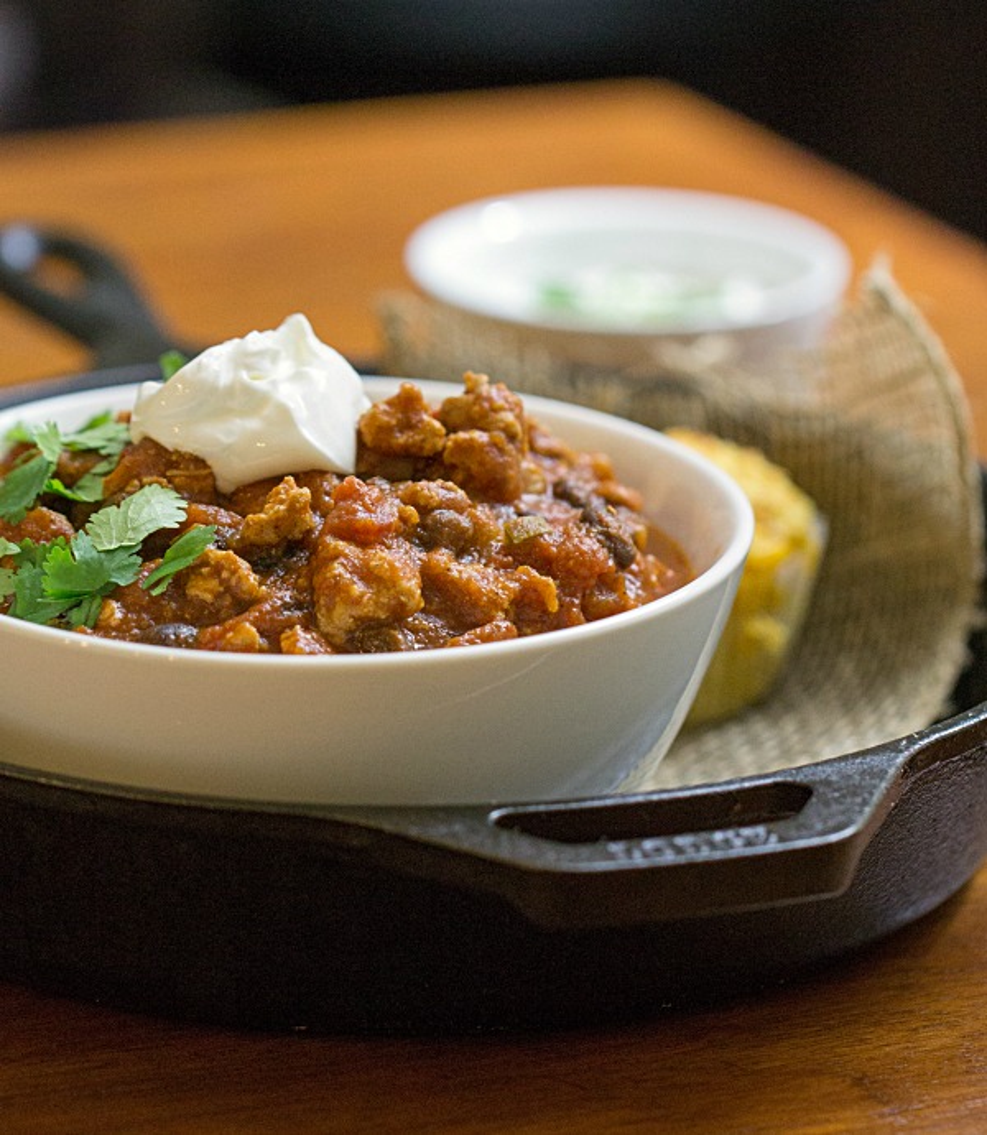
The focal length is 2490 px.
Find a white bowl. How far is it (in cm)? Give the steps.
Location: (635, 272)
Endpoints: (405, 259), (846, 285)
Size in pixels = √((846 − 405)² + (285 − 259)²) = 442 px
Real size ≈ 12.4 cm
Depth = focal length × real size ÷ size in pixels = 2490 × 12.4 ÷ 442 = 69.9 cm
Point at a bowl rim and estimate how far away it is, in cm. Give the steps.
Location: (657, 217)
Endpoints: (403, 250), (851, 260)
Size in pixels = √((851 − 403)² + (260 − 250)²) = 448 px
Real size ≈ 12.7 cm
Depth = focal length × real size ÷ size in pixels = 2490 × 12.7 ÷ 448 = 70.6 cm
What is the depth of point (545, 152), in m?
0.868
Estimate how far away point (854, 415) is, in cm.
53.0
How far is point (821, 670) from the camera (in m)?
0.507
